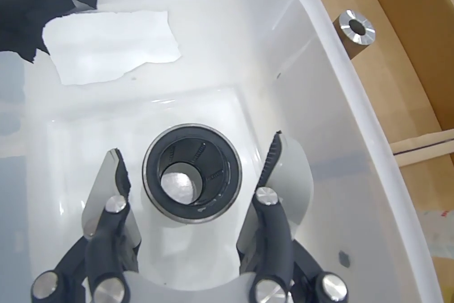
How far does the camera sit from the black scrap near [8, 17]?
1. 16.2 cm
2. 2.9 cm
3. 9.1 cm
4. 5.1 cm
3. 9.1 cm
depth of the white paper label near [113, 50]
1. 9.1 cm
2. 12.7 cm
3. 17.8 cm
2. 12.7 cm
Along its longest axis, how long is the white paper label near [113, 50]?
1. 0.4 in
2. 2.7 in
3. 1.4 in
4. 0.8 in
2. 2.7 in
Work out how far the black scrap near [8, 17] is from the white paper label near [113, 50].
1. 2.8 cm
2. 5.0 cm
2. 5.0 cm
